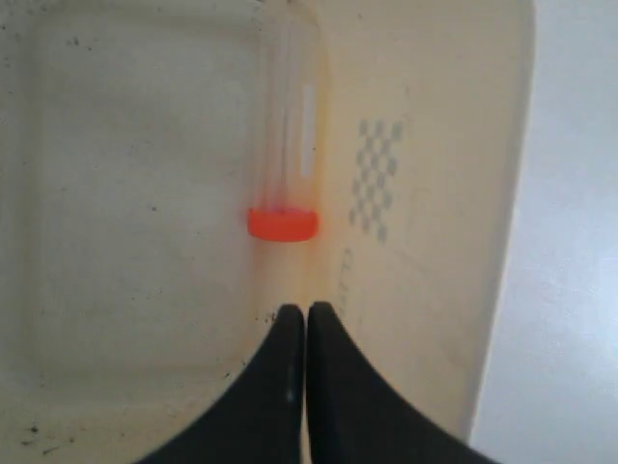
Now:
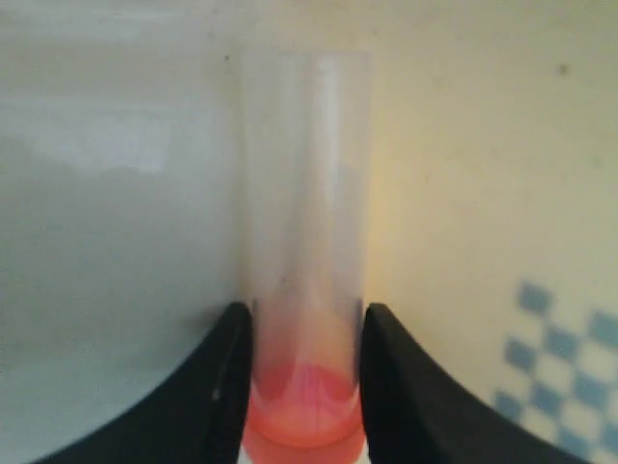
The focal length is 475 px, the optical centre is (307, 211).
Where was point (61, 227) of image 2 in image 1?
[137, 89]
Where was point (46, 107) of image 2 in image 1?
[135, 35]
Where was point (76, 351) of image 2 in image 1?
[140, 154]
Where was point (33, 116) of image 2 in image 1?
[130, 38]
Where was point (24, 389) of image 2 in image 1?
[115, 167]
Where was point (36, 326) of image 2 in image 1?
[123, 135]
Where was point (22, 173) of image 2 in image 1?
[123, 62]
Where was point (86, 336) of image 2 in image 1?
[144, 147]
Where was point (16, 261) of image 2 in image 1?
[118, 102]
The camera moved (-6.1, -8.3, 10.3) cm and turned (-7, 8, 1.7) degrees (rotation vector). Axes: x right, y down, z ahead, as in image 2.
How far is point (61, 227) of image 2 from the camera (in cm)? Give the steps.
Same point in image 1: (137, 89)
Lens distortion: small
Without the rotation = (137, 89) rotated by (7, -8, -1.7) degrees = (44, 21)
Parallax in y = 21 - 227 = -206 px
Pixels from centre = 21 - 211 = -190 px
Depth = (focal length * move down - pixels from centre * move ahead) / parallax = (475 * (-8.3) - (-190) * 10.3) / (-206) = (-3942.5 - (-1957)) / (-206) = -1985.5 / (-206) = 9.6 cm
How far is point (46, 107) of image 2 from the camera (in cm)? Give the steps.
Same point in image 1: (135, 35)
Lens distortion: small
Without the rotation = (135, 35) rotated by (7, -8, -1.7) degrees = (36, -42)
Parallax in y = -42 - 107 = -149 px
Pixels from centre = -42 - 211 = -253 px
Depth = (focal length * move down - pixels from centre * move ahead) / parallax = (475 * (-8.3) - (-253) * 10.3) / (-149) = (-3942.5 - (-2605.9)) / (-149) = -1336.6 / (-149) = 9.0 cm
